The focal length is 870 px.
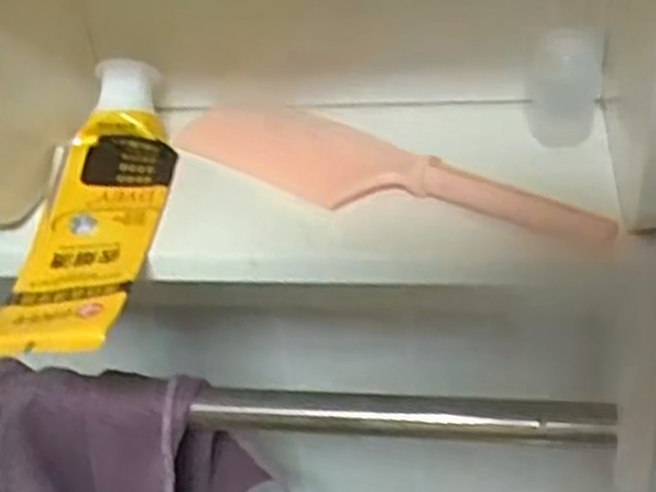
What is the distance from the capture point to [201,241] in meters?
0.316

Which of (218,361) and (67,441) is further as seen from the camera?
(218,361)

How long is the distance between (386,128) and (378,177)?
79 mm

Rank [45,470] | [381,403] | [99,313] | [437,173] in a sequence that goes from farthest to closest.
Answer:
[45,470], [381,403], [437,173], [99,313]

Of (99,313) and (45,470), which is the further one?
(45,470)

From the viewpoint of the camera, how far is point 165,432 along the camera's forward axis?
37.9cm

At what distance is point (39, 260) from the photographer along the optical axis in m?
0.320

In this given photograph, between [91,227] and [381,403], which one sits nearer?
[91,227]

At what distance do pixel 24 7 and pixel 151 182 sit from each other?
0.277 ft

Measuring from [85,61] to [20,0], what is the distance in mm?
50

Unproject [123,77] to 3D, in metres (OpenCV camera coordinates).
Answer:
(-0.087, -0.072, 0.370)

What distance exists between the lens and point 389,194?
328mm

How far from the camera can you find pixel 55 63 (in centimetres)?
36.5

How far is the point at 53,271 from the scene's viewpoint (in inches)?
12.37

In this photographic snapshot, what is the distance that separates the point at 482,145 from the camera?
394 millimetres

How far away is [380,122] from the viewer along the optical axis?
1.298 feet

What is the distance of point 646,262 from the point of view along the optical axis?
28.9 cm

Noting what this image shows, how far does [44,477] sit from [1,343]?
0.156 metres

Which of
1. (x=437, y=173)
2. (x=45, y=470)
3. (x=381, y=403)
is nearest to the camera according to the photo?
(x=437, y=173)

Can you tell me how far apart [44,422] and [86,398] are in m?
0.024

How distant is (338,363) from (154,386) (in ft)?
0.448

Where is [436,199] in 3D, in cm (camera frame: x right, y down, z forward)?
(4.0, -1.7, 32.0)

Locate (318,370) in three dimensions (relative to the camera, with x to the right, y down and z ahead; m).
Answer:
(-0.006, 0.072, 0.503)
